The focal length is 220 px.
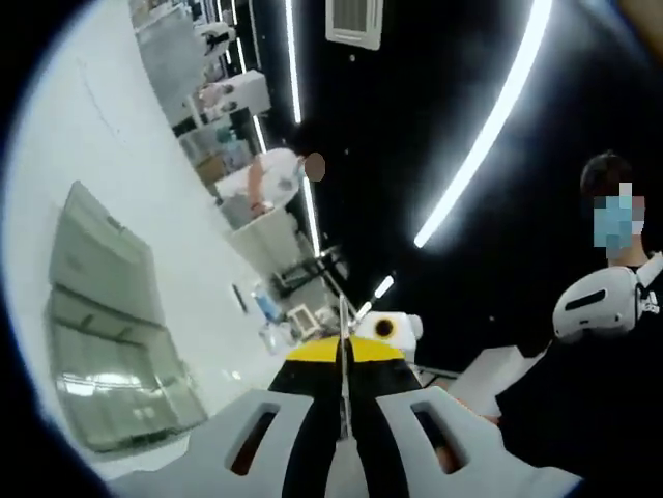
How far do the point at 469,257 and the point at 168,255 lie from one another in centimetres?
309.5

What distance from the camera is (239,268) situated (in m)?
1.033

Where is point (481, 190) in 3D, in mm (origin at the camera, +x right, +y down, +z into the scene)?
(1557, -561, 2043)

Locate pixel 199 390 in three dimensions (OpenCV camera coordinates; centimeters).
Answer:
(-20.3, 21.4, 21.0)

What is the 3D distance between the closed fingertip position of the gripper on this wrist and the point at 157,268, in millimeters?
361

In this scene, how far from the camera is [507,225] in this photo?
6.386 ft

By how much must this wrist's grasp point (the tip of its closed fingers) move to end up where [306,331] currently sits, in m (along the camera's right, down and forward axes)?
(-0.207, 0.493, 1.113)

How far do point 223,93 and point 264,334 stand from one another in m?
4.290

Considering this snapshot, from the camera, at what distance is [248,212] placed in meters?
1.482

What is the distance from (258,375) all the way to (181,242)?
0.386 m

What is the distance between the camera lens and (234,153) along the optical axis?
361.3 cm

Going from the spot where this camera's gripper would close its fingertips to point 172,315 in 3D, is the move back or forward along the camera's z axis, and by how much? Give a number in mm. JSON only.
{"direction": "forward", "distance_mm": 140}

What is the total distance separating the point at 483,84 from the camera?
1.310 m

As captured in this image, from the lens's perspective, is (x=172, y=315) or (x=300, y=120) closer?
(x=172, y=315)

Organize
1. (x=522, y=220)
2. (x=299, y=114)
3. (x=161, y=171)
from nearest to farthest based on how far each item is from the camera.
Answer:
(x=161, y=171) < (x=522, y=220) < (x=299, y=114)

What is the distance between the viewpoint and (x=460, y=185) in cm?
181.9

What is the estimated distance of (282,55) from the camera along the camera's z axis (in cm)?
310.6

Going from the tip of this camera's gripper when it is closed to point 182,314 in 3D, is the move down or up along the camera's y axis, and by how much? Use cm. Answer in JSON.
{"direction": "down", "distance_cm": 8.0}

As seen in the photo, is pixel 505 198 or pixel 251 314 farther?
pixel 505 198

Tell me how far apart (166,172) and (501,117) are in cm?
199.4

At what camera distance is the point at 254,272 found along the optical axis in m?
1.449

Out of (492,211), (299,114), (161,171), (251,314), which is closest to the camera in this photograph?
(161,171)

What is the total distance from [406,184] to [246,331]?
286.4 centimetres

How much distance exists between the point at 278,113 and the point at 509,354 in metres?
6.169

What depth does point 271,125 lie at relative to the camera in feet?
14.416

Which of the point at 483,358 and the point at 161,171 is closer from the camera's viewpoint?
the point at 161,171

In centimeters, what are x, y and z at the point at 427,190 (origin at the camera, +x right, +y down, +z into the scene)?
(113.0, -66.1, 267.8)
